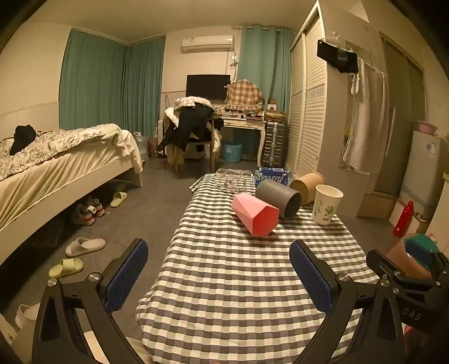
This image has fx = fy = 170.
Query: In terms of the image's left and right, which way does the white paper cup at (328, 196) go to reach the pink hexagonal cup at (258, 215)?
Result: left
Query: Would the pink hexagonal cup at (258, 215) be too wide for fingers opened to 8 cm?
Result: Nope
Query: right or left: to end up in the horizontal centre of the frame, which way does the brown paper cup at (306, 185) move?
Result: left
